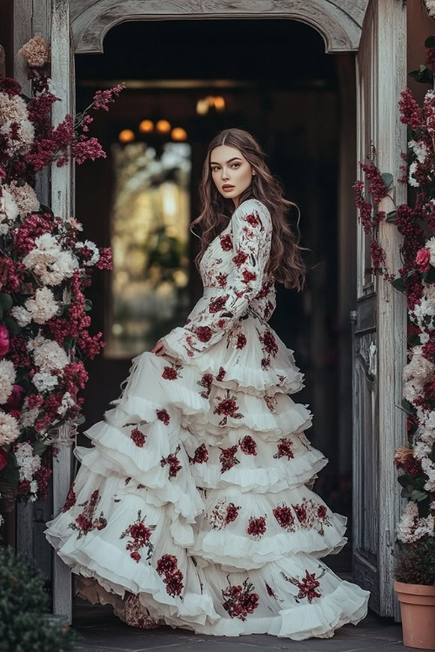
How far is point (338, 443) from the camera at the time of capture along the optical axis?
8.54m

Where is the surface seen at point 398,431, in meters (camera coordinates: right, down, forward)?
(0.82, 0.48, 4.52)

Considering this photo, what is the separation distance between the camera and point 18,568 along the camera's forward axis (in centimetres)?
327

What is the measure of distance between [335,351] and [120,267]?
9.25ft

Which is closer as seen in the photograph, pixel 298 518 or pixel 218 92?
pixel 298 518

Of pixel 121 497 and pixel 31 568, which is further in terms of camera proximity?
pixel 121 497

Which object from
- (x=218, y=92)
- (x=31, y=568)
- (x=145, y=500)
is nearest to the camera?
(x=31, y=568)

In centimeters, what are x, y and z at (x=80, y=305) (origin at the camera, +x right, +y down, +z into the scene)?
(-59, -9, 429)

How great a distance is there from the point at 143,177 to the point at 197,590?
6.77 m

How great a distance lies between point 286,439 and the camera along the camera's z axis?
4629 millimetres

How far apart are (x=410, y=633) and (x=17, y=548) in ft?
6.15

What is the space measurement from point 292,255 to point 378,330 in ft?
2.02

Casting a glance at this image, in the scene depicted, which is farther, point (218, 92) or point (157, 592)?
point (218, 92)

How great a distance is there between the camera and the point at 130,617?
4.39m

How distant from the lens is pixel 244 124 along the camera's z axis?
9.44 m

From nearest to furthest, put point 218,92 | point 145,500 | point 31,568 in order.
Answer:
point 31,568
point 145,500
point 218,92

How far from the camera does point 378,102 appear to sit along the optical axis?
15.2 ft

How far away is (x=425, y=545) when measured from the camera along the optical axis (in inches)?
163

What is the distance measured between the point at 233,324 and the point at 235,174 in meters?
0.73

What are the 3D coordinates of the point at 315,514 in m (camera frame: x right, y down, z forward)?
(0.45, 0.86, 4.58)

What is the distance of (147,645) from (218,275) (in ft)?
5.54

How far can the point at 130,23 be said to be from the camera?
8.23 metres

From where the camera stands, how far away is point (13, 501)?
14.2 feet
